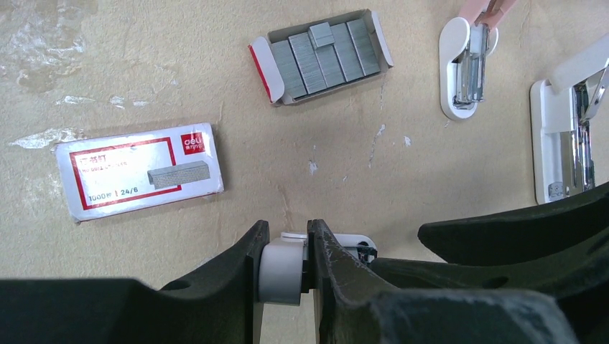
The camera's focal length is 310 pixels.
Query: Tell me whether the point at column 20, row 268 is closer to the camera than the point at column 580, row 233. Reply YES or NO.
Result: NO
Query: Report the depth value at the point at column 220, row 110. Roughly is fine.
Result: Approximately 17 cm
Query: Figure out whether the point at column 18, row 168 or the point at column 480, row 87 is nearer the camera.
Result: The point at column 18, row 168
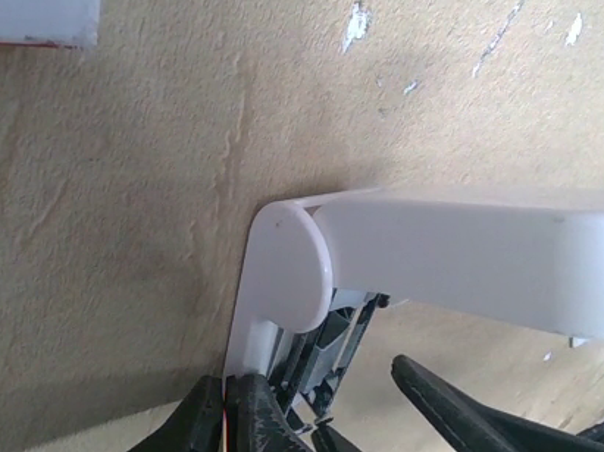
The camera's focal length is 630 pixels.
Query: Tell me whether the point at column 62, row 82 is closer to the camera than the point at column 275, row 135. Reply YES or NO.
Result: YES
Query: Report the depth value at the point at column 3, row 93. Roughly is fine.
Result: Approximately 9 cm
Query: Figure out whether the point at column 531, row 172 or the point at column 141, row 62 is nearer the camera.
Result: The point at column 141, row 62
